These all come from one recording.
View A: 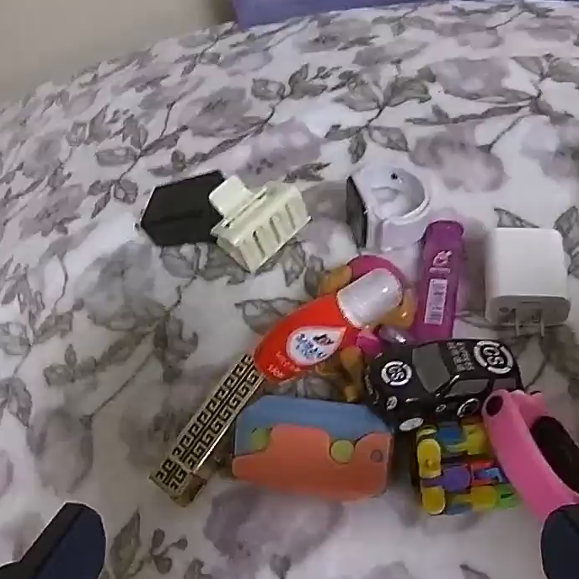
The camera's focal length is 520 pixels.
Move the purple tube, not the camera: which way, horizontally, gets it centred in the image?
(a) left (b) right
(a)
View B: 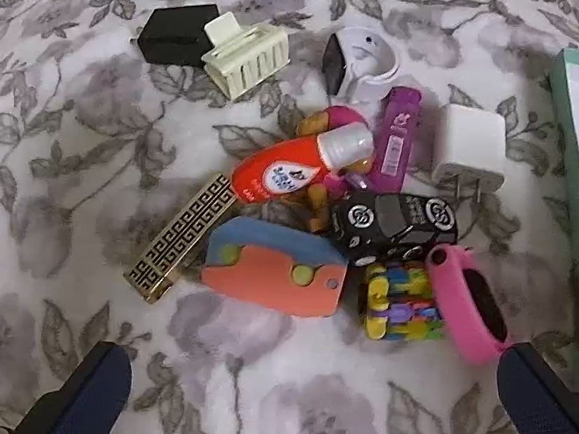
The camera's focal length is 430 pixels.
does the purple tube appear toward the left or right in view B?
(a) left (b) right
(b)
